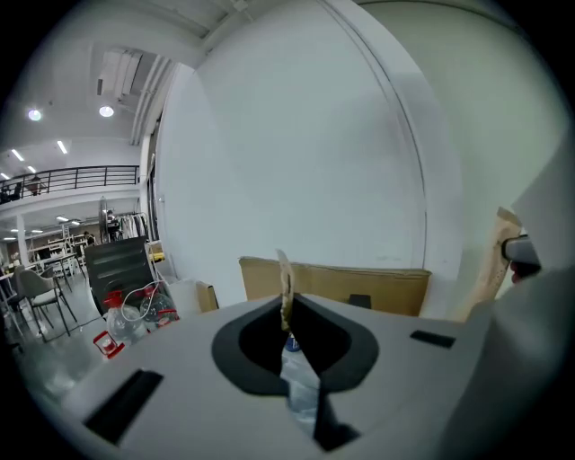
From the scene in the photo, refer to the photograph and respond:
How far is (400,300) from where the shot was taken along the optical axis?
0.250 metres

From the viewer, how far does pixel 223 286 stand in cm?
68.5

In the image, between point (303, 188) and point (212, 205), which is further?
point (212, 205)

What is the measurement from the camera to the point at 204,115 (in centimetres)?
59.9

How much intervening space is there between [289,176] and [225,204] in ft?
1.090

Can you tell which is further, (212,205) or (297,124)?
(212,205)

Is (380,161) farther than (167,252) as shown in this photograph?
No

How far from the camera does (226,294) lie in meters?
0.680

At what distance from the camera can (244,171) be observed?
479mm

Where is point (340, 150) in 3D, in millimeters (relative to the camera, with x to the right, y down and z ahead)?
(131, -203, 305)

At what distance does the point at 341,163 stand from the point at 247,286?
1.859 ft

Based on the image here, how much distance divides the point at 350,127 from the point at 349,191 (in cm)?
17.1

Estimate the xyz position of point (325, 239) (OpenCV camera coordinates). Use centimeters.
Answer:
(10.0, 2.6, 36.0)

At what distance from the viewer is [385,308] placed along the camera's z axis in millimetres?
269

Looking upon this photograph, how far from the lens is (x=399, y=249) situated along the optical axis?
0.265m

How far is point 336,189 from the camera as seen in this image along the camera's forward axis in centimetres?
32.6

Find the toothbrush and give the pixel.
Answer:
(286, 288)

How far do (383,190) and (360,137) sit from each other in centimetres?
14.3
